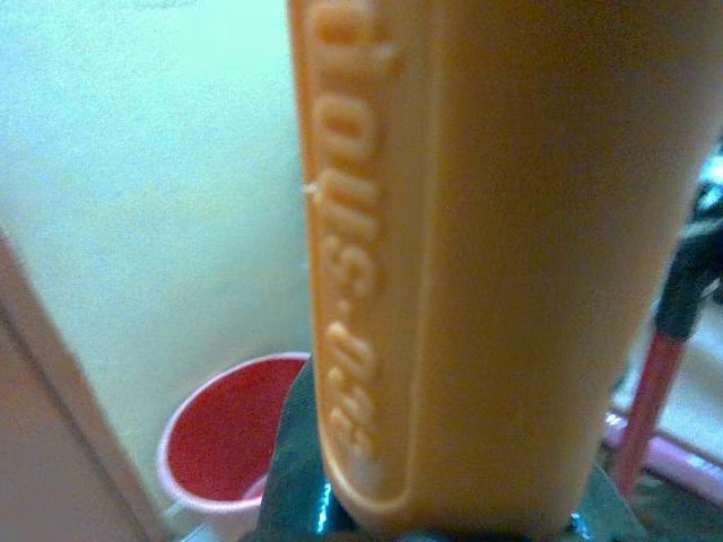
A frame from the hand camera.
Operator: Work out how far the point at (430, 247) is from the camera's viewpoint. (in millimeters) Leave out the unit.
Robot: 48
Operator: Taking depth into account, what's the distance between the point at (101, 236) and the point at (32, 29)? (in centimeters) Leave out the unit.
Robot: 23.0
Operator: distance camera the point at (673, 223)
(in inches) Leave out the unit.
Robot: 1.9
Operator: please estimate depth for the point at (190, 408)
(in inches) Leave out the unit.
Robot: 28.4
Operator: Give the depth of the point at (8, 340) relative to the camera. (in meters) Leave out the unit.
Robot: 0.521
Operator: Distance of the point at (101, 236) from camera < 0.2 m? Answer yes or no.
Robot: no
